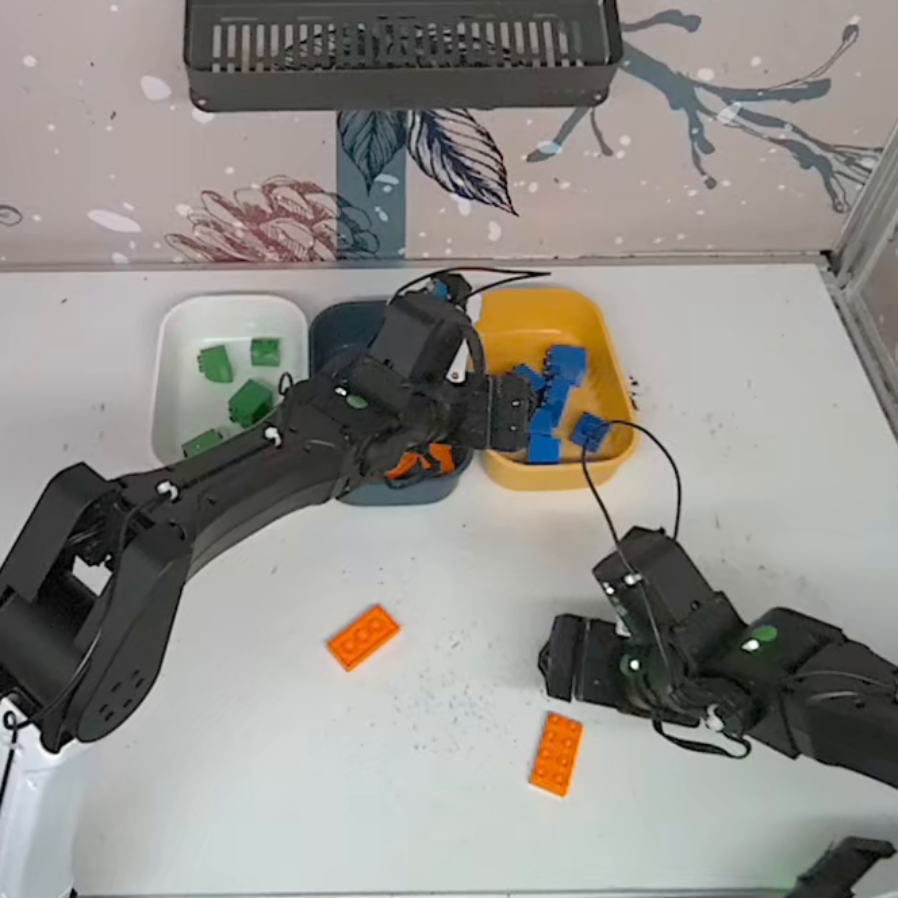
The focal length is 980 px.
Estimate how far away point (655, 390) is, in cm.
111.3
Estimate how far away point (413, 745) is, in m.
0.858
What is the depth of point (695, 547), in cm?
98.2
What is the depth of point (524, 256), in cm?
127.1
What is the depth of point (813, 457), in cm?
105.3
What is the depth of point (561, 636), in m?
0.798
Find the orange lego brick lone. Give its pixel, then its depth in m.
(560, 740), 0.856 m
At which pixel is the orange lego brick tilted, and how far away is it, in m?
(372, 630), 0.920 m
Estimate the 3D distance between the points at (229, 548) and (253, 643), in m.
0.342
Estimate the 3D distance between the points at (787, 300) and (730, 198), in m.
0.143
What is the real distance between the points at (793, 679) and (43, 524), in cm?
45.2
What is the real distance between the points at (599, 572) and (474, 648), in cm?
24.0
